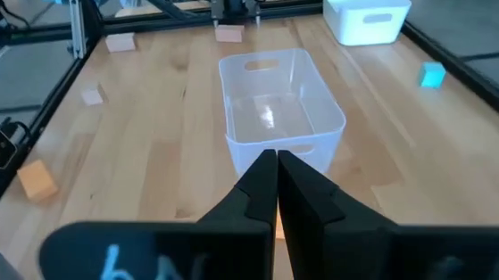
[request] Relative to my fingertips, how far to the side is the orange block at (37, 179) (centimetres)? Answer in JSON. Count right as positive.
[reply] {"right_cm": -28.4}
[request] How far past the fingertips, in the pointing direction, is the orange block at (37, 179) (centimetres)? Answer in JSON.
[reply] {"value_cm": 22.3}
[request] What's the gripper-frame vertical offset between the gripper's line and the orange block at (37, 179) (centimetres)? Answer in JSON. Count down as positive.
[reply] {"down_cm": 15.1}
